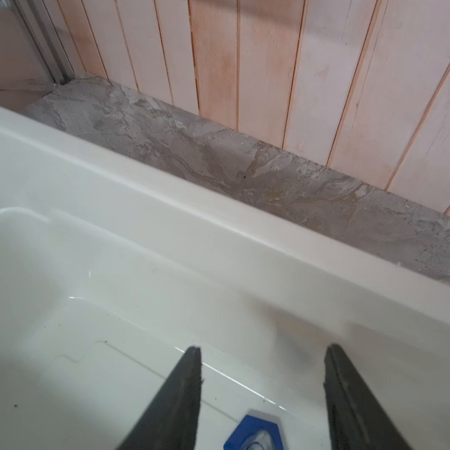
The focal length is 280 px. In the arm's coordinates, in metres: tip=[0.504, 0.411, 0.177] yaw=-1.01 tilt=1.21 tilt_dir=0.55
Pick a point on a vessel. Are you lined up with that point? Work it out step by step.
Vessel: at (253, 437)
Where the gripper would land if it went straight down: (255, 421)
Offset right in the image ~ 0.000 m
Offset up in the image ~ -0.008 m
Image right, in the arm's axes = (cos(yaw), sin(yaw)) = (cos(-1.01), sin(-1.01)) = (0.532, -0.847)
Image up, in the arm's axes = (-sin(yaw), cos(yaw)) = (0.847, 0.532)
Move = offset right * image right + offset up * image up = 0.000 * (0.532, -0.847) + (-0.008) * (0.847, 0.532) = (-0.007, -0.004) m
Target = tip + move = (0.504, 0.411) + (-0.007, -0.004) = (0.497, 0.407) m
Length of the move = sqrt((-0.007)**2 + (-0.004)**2) = 0.008 m
Lined up (within 0.02 m)? 0.008 < 0.02, so yes
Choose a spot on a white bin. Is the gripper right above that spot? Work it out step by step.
White bin: at (182, 222)
Where the gripper would land if it went straight down: (255, 421)
Offset right in the image ~ -0.032 m
Offset up in the image ~ 0.047 m
Image right, in the arm's axes = (cos(yaw), sin(yaw)) = (cos(-1.01), sin(-1.01)) = (0.532, -0.847)
Image up, in the arm's axes = (-sin(yaw), cos(yaw)) = (0.847, 0.532)
Move = offset right * image right + offset up * image up = -0.032 * (0.532, -0.847) + 0.047 * (0.847, 0.532) = (0.023, 0.052) m
Target = tip + move = (0.504, 0.411) + (0.023, 0.052) = (0.527, 0.463) m
Length of the move = sqrt(0.023**2 + 0.052**2) = 0.057 m
Lined up (within 0.02 m)? 0.057 >= 0.02, so no
